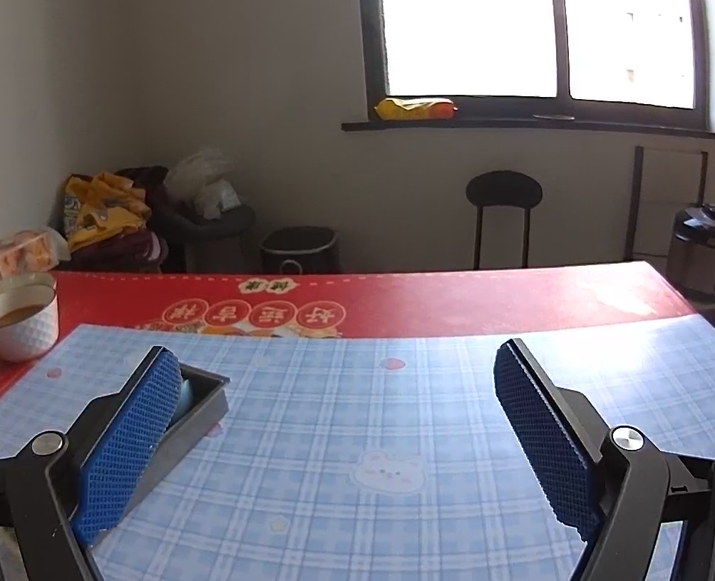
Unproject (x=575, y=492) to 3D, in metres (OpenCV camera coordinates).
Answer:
(0.041, 0.039, 0.070)

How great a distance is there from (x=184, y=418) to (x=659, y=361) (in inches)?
21.62

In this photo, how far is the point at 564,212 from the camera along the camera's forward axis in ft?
4.575

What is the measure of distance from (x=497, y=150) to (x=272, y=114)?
2.432 feet

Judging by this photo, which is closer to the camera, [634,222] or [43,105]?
[43,105]

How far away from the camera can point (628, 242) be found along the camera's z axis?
1.414 metres

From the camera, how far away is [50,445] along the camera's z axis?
0.066m

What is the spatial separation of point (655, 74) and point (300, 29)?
1.366 metres

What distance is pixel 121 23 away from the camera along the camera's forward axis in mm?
1170

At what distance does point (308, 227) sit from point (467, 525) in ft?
4.067

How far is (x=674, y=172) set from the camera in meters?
1.292

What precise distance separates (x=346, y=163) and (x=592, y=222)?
0.894 m

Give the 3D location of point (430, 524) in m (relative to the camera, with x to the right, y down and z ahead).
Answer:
(0.060, 0.190, 0.318)

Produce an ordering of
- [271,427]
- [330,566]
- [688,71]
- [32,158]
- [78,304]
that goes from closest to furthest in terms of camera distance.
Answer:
1. [330,566]
2. [271,427]
3. [78,304]
4. [32,158]
5. [688,71]

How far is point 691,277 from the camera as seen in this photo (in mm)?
1096

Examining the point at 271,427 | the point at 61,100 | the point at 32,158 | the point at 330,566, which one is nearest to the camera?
the point at 330,566

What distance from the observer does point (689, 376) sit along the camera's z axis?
41.9 cm

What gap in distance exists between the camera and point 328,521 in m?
0.327

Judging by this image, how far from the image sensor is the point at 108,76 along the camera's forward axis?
3.831 ft

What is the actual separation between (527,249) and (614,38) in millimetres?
898

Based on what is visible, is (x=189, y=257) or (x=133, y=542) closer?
(x=133, y=542)

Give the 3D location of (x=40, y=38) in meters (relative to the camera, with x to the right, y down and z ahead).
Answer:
(-0.867, -0.662, 0.819)

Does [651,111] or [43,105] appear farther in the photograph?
[651,111]
